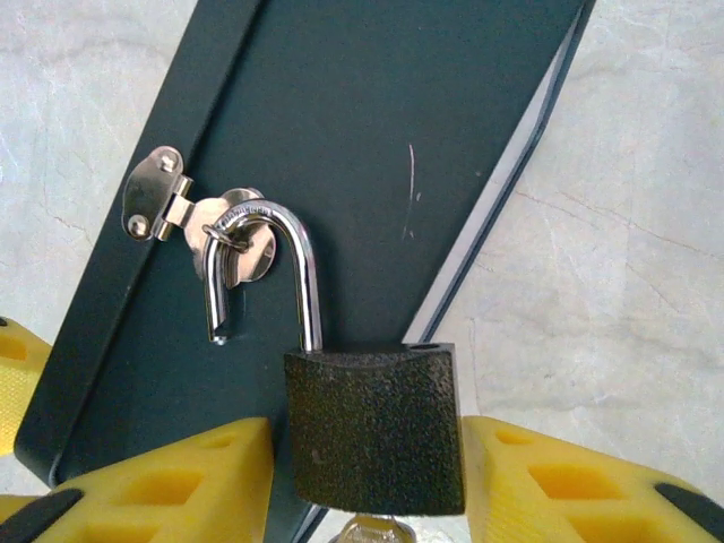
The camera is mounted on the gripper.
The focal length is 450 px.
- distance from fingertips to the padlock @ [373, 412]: 2.4 cm
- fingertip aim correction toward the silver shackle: Left 2.2 cm, then up 4.5 cm
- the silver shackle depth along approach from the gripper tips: 1.6 cm
